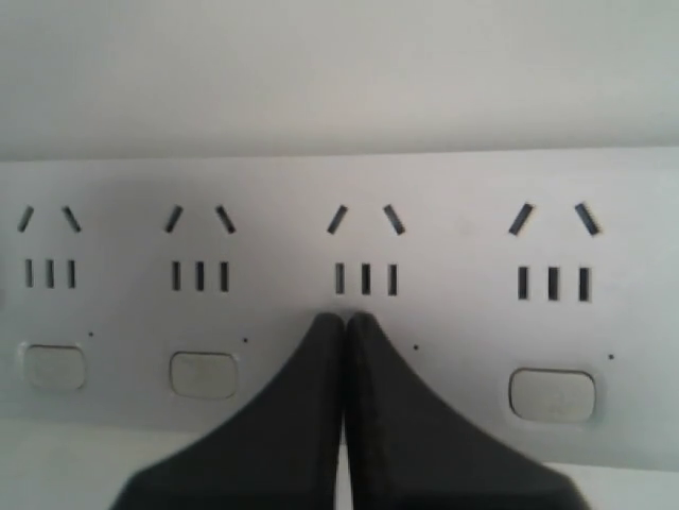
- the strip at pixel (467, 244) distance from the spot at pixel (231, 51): 7.6 centimetres
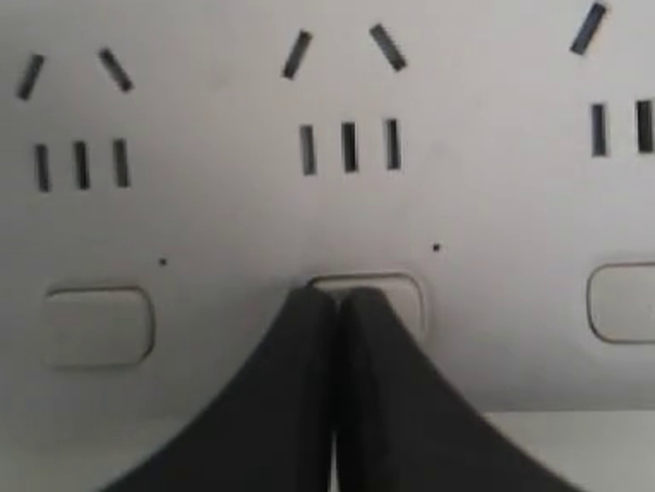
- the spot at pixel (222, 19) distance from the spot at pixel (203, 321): 4.6 centimetres
